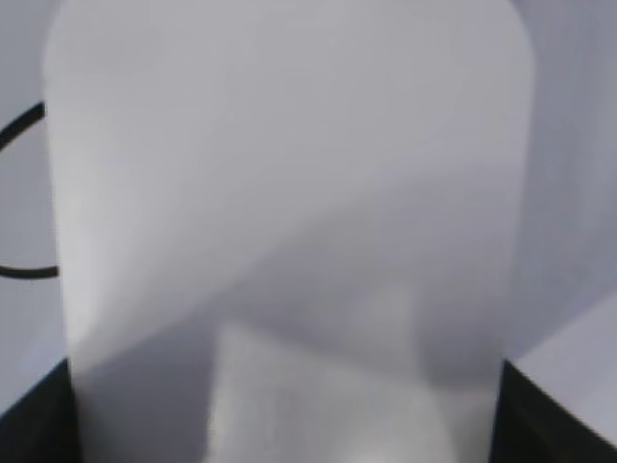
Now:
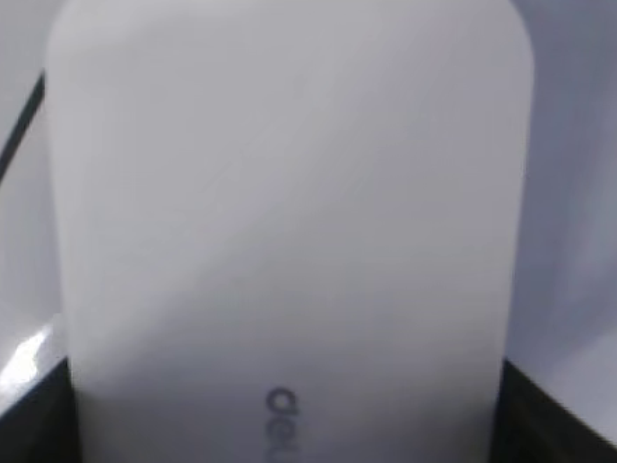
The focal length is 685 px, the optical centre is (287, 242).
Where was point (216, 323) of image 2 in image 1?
out of view
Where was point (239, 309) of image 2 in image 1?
out of view
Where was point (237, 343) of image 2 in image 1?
out of view
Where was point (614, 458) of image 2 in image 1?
on the gripper
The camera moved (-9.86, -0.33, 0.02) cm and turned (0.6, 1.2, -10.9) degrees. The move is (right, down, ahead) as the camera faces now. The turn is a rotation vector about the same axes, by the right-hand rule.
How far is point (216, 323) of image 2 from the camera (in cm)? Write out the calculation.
Same point in image 1: out of view, so can't triangulate
Estimated depth: about 9.4 cm
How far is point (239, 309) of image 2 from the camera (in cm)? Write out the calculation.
Same point in image 1: out of view, so can't triangulate
Estimated depth: about 9.3 cm
